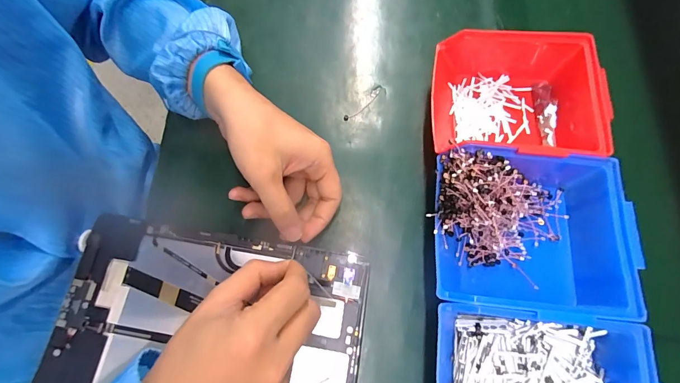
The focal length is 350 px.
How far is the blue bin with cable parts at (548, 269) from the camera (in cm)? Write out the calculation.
Opposite edges: (433, 241), (640, 241)
True span ≈ 17.4 cm
Span in the image = 640 − 433 = 207 px
Depth = focal length × true span / span in the image = 350 × 17.4 / 207 = 29.4 cm
